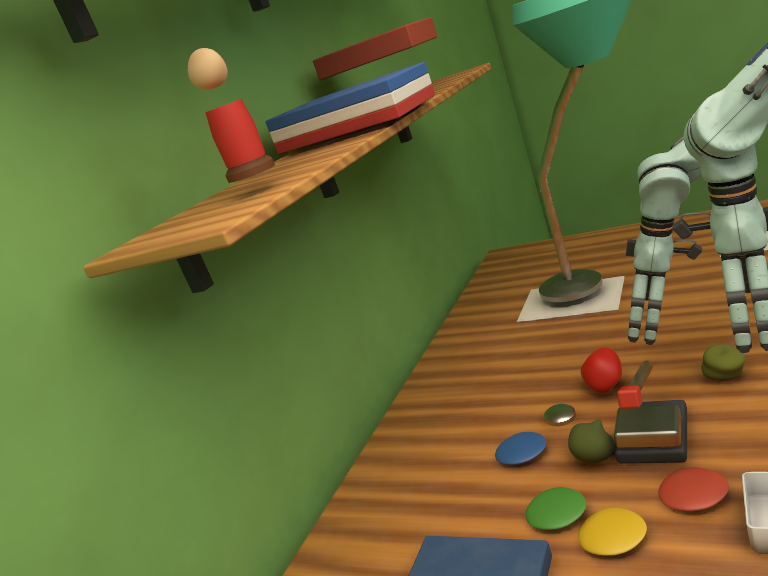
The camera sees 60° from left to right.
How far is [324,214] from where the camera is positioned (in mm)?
1655

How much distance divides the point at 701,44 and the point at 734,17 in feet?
0.515

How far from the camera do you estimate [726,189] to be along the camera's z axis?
0.907 m

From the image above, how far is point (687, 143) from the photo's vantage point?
3.031ft

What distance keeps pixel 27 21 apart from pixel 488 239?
1970 millimetres

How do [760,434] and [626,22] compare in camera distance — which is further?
[626,22]

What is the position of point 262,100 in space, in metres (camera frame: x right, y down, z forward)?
(-0.277, -0.427, 1.498)

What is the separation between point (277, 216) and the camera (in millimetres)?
1484

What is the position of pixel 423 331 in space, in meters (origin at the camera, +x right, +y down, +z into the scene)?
(0.123, 0.136, 2.051)

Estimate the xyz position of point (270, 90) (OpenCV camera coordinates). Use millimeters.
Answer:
(-264, -459, 1531)

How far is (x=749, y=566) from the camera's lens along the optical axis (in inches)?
36.64

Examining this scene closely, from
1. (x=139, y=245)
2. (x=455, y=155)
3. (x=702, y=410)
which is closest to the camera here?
(x=139, y=245)

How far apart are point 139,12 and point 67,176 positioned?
38.1 cm

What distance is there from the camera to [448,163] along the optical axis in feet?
8.008

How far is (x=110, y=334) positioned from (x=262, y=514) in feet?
1.604

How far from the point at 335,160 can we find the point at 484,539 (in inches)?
26.83

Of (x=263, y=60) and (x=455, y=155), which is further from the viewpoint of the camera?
(x=455, y=155)

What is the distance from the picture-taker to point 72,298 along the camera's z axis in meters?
1.005

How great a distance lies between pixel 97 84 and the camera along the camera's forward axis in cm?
110.4

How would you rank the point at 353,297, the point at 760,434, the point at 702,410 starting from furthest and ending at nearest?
the point at 353,297 → the point at 702,410 → the point at 760,434

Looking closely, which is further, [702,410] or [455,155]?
[455,155]

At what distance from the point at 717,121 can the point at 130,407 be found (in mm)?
968

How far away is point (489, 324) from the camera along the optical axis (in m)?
1.928
